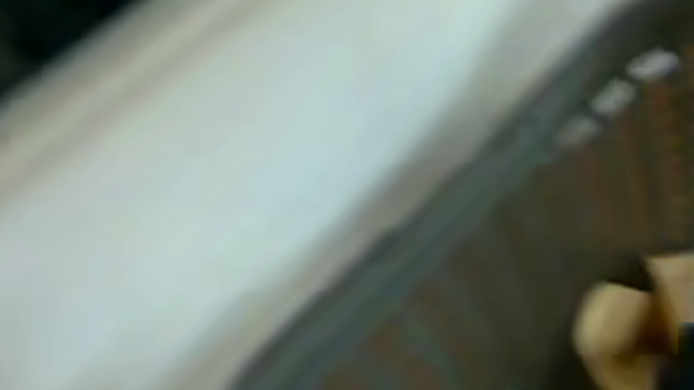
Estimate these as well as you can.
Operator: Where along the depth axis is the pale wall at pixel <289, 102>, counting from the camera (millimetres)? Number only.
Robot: 505
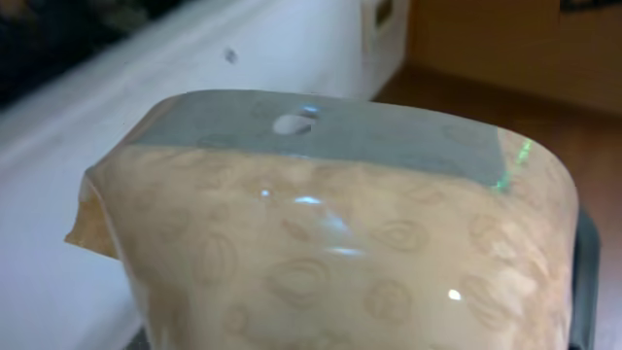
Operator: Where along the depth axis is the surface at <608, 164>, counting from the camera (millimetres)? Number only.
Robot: 611
